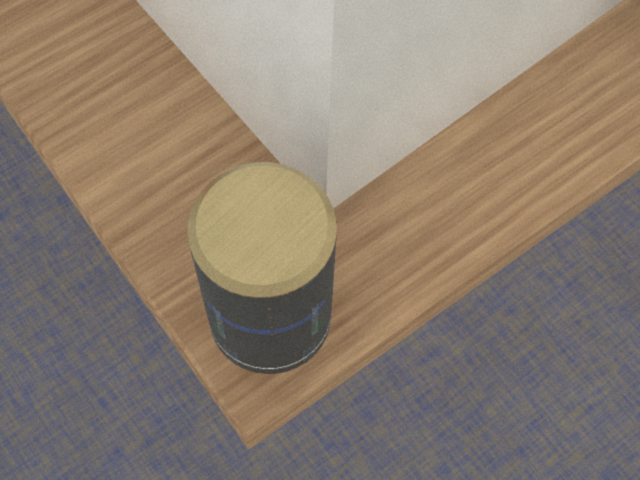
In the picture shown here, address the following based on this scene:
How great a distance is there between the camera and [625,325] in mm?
1268

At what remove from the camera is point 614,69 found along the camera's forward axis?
640 mm

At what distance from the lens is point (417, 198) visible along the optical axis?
602mm

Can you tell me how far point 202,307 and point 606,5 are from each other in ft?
1.02

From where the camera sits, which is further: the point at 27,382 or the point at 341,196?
the point at 27,382

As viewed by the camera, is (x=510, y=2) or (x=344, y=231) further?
(x=344, y=231)

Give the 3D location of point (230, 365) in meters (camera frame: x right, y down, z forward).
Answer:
(-0.048, 0.067, 0.560)

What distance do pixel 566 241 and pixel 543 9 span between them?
2.516 feet

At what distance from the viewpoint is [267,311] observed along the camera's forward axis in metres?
0.47

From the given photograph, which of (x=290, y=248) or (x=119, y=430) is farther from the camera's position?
(x=119, y=430)

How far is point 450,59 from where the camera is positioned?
21.47 inches

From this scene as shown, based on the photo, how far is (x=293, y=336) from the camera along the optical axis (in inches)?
19.93

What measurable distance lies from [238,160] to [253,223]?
15.7 cm

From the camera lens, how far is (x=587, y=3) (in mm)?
621

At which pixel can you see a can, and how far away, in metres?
[265, 264], 0.452 metres

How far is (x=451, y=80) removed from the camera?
569mm

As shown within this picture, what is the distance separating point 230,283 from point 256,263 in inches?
0.56

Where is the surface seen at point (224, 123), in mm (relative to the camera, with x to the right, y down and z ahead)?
(-57, -69, 621)
